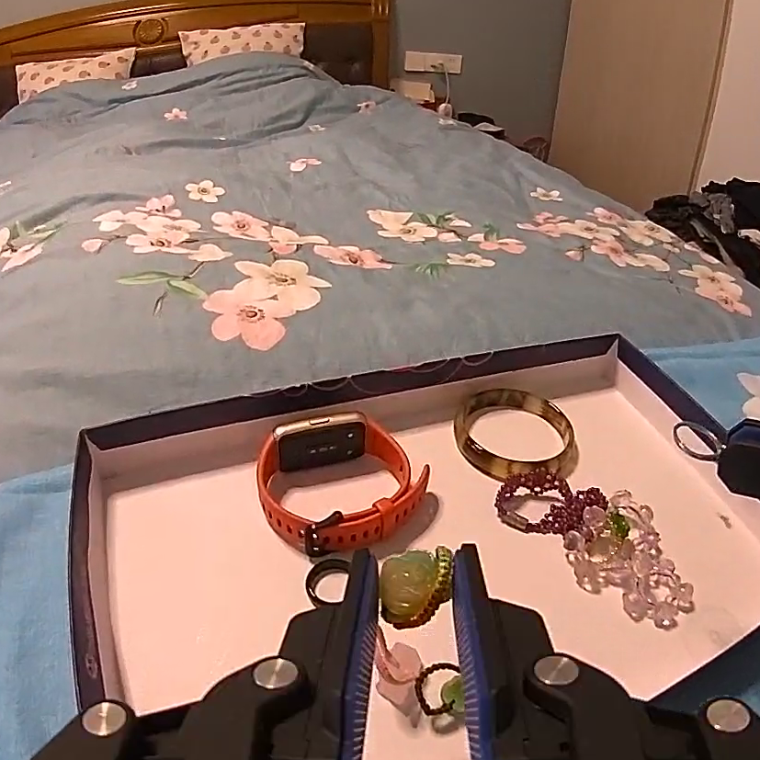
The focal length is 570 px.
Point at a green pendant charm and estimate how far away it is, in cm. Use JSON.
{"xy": [417, 575], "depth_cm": 12.1}
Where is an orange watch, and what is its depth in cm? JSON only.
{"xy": [315, 443], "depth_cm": 24.9}
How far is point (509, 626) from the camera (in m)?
0.094
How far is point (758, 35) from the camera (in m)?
1.257
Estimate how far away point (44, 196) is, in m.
0.676
